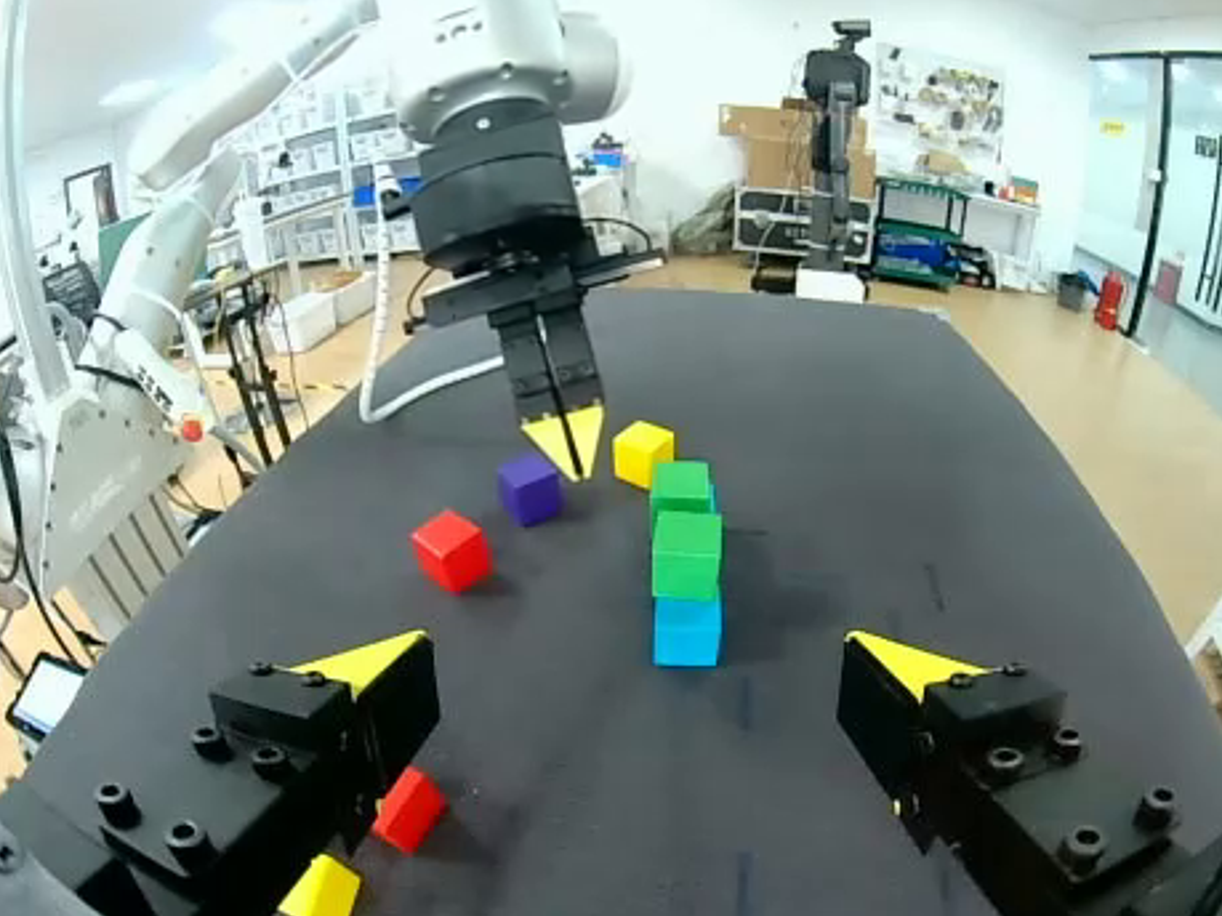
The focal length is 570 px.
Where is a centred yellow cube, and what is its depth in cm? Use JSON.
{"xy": [645, 443], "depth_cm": 37.5}
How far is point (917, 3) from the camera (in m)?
3.013
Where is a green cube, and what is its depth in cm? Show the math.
Location: (685, 536)
Edge pixels: (686, 512), (686, 597)
Apparent span = 597 − 512 = 85 px
True span ≈ 3.9 cm
Distance from the camera = focal length × true span / apparent span = 570 × 3.9 / 85 = 26.2 cm
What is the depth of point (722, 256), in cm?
408.3
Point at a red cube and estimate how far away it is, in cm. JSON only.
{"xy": [448, 544], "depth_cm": 28.4}
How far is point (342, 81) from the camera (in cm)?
348.5
